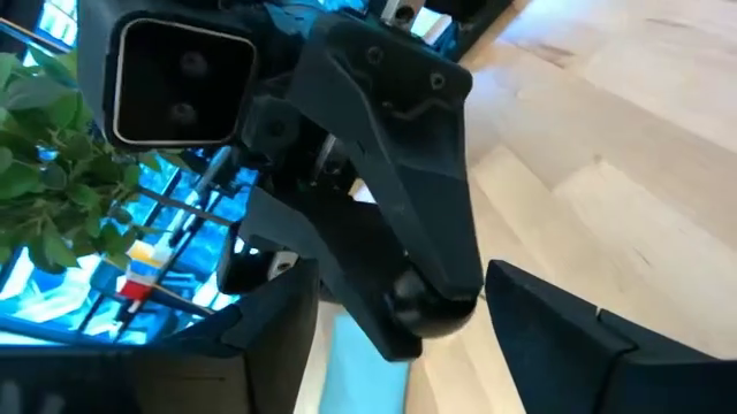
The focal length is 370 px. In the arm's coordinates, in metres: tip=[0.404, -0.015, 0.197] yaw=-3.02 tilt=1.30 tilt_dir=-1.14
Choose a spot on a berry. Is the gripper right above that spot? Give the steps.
Berry: pixel (411, 301)
Going straight down, the gripper lands at: (406, 275)
Offset right in the image: about 0.004 m
Offset up in the image: about -0.012 m
Image right, in the arm's axes = (cos(yaw), sin(yaw)) = (cos(-3.02), sin(-3.02)) = (-0.993, -0.121)
Image up, in the arm's axes = (-sin(yaw), cos(yaw)) = (0.121, -0.993)
Move = offset right * image right + offset up * image up = 0.004 * (-0.993, -0.121) + (-0.012) * (0.121, -0.993) = (-0.005, 0.011) m
Target = tip + move = (0.404, -0.015) + (-0.005, 0.011) = (0.399, -0.004) m
Length of the move = sqrt((-0.005)^2 + 0.011^2) = 0.012 m
Lined up (within 0.02 m)? 0.012 < 0.02, so yes
